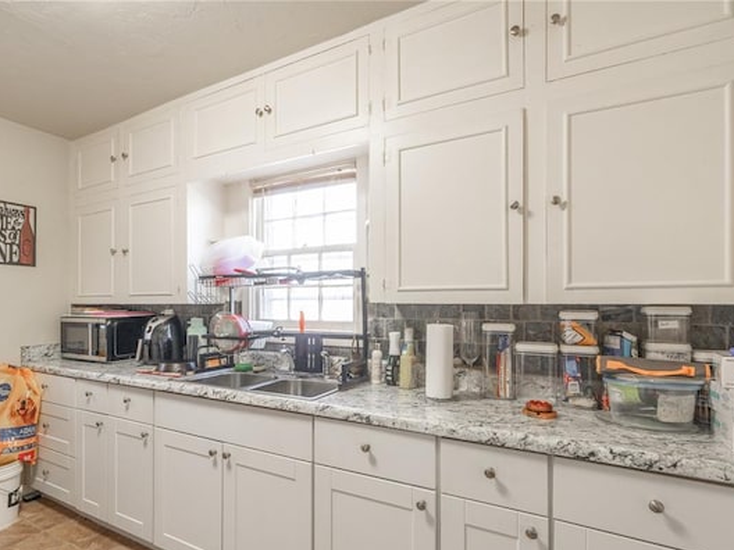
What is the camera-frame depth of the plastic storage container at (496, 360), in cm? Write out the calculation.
Edges: (498, 322), (498, 398)
Physical size across the view ≈ 30.0 cm
Size in pixels = 398 − 322 = 76 px
Focal length ≈ 420 px
Depth = focal length × physical size / size in pixels = 420 × 30.0 / 76 = 165.8 cm
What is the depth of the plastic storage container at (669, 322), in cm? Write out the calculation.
Edges: (640, 311), (692, 311)
Physical size across the view ≈ 17.3 cm
Size in pixels = 692 − 640 = 52 px
Depth = focal length × physical size / size in pixels = 420 × 17.3 / 52 = 139.7 cm
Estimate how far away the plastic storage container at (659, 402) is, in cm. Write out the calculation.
Edges: (602, 380), (703, 388)
Physical size across the view ≈ 29.6 cm
Size in pixels = √((703 − 602)² + (388 − 380)²) = 101 px
Depth = focal length × physical size / size in pixels = 420 × 29.6 / 101 = 123.1 cm
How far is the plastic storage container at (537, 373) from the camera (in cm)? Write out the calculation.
Edges: (537, 341), (537, 399)
Physical size across the view ≈ 22.7 cm
Size in pixels = 399 − 341 = 58 px
Depth = focal length × physical size / size in pixels = 420 × 22.7 / 58 = 164.4 cm
